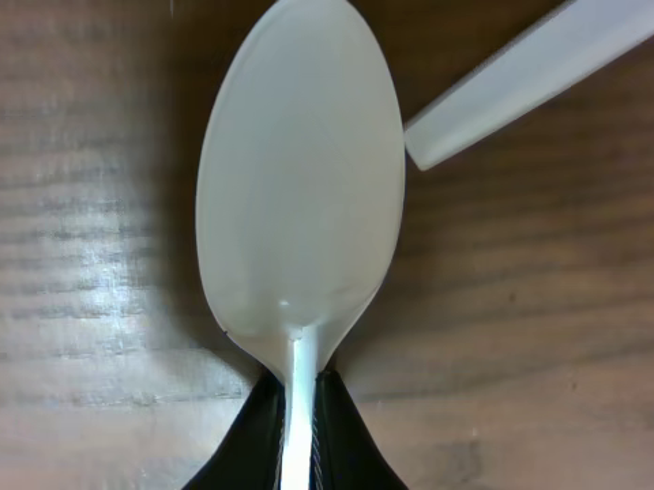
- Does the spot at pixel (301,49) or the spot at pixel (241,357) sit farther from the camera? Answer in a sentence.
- The farther one is the spot at pixel (241,357).
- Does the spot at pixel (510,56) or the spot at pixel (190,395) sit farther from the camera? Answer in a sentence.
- The farther one is the spot at pixel (190,395).
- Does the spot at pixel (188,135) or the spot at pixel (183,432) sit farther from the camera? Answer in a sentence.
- The farther one is the spot at pixel (183,432).
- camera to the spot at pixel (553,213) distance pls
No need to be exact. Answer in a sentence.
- The spot at pixel (553,213) sits about 9 centimeters away.
